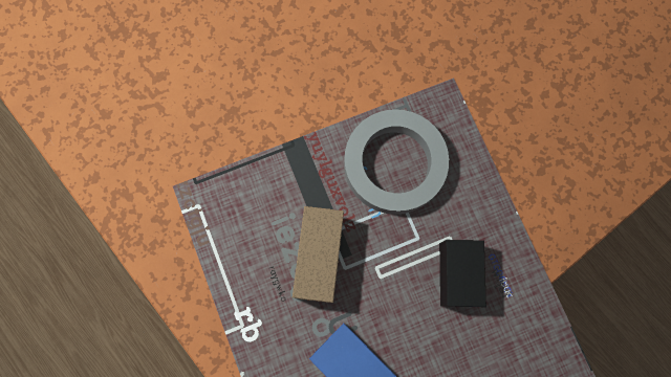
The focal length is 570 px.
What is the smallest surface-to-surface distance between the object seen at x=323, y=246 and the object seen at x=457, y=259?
approximately 0.11 meters
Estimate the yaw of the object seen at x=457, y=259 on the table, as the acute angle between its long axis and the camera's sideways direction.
approximately 89 deg
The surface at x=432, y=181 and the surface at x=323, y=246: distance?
approximately 0.14 meters
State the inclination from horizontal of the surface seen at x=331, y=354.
approximately 0 deg
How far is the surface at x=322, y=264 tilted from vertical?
approximately 90 deg
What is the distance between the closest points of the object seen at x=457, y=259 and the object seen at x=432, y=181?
approximately 0.04 meters
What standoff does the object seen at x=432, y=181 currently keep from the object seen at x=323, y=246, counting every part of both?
approximately 0.03 meters
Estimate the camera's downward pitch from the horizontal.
approximately 78 deg
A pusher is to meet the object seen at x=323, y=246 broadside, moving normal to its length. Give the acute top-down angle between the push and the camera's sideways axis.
approximately 3 deg
